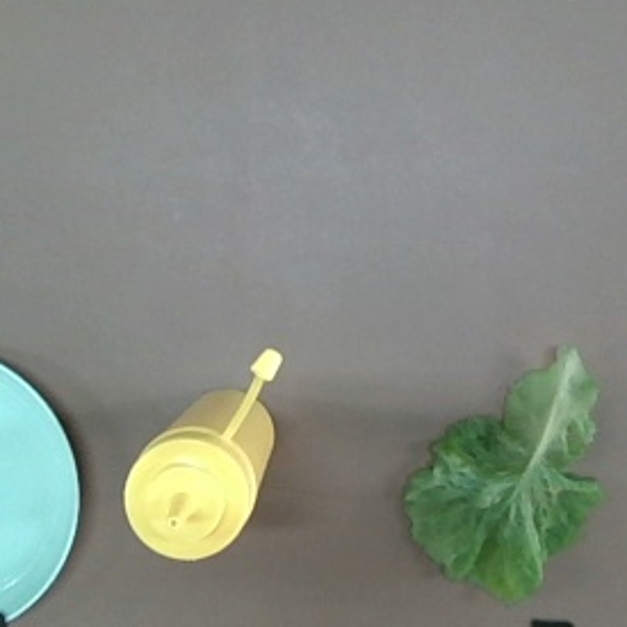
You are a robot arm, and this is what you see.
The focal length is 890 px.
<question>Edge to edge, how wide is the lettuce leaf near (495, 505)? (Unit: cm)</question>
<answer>~14.7cm</answer>
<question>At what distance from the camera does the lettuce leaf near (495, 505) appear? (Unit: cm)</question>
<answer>~58.0cm</answer>
